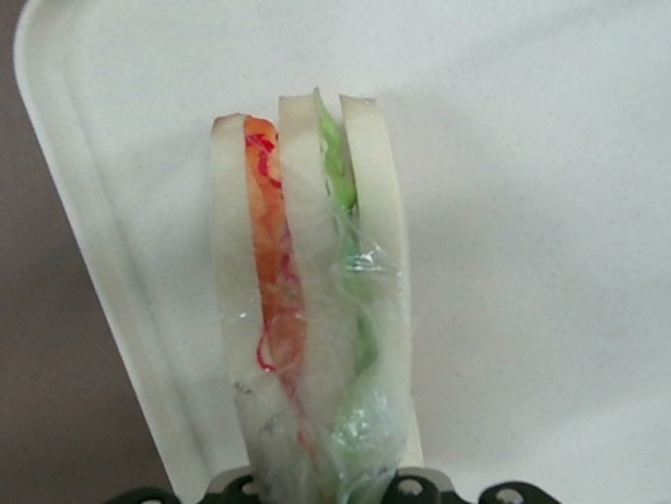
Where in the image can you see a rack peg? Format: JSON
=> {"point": null}
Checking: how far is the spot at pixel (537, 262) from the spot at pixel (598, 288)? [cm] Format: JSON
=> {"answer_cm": 2.5}
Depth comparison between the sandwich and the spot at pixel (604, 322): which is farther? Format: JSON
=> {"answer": "spot at pixel (604, 322)"}
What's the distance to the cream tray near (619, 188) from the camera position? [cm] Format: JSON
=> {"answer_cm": 20.2}
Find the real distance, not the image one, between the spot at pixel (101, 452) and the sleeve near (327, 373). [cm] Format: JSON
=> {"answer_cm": null}
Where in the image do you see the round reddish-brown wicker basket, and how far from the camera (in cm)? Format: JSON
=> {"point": null, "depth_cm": null}
